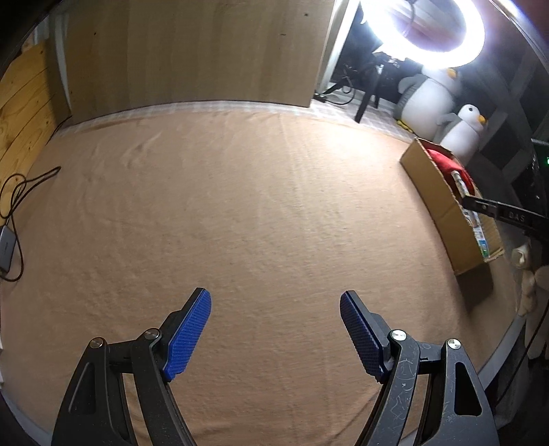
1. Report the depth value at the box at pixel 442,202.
roughly 25.9 cm
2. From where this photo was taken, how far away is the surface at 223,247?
roughly 20.2 cm
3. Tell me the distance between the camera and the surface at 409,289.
roughly 21.3 cm
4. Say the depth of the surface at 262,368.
roughly 15.3 cm
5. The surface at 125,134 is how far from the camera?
roughly 26.3 cm
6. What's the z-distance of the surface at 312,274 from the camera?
roughly 20.4 cm
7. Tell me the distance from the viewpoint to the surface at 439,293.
roughly 21.9 cm
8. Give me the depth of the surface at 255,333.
roughly 16.8 cm
